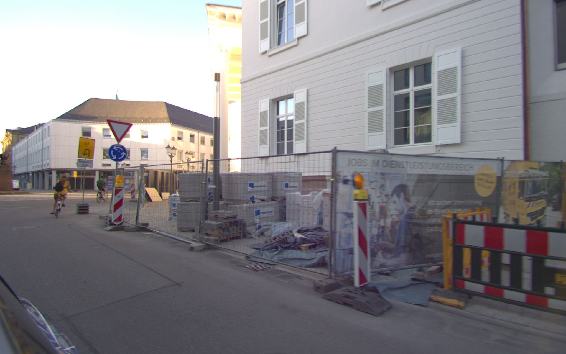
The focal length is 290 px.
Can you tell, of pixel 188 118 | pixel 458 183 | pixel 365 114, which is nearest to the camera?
pixel 458 183

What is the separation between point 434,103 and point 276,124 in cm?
699

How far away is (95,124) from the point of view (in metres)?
51.8

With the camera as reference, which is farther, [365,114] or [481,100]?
[365,114]

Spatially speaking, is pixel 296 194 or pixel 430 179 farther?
pixel 296 194

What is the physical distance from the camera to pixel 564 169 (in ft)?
23.2

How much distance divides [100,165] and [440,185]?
58.2 meters

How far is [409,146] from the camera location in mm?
9710

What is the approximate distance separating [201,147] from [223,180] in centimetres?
5429

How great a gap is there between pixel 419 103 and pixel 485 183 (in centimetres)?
503

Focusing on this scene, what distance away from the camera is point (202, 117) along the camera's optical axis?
69.3 metres

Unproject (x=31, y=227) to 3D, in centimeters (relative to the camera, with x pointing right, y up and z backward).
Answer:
(-756, -153, -899)

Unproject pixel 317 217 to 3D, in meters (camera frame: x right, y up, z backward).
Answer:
(0.99, -1.04, -7.54)

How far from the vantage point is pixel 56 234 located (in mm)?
7754

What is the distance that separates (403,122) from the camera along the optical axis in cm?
990

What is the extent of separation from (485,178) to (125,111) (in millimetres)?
62380

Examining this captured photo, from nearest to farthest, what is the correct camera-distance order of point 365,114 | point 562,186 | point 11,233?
point 562,186, point 11,233, point 365,114

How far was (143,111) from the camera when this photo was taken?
2241 inches

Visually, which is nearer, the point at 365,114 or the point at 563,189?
the point at 563,189

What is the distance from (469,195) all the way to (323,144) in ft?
23.3

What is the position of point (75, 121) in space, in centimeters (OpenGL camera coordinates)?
(-3523, 922, -5100)

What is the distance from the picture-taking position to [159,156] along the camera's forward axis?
52.8m

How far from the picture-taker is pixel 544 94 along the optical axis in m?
7.65
